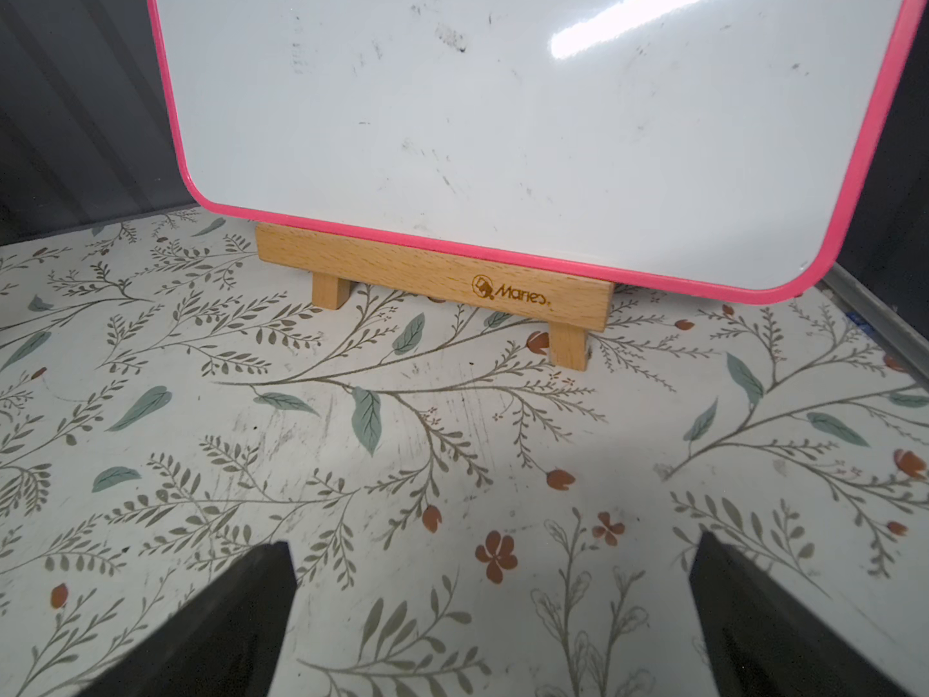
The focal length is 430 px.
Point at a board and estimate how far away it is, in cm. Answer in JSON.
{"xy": [612, 111], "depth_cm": 18.2}
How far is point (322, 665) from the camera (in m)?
0.160
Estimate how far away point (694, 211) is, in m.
0.182
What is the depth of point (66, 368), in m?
0.264
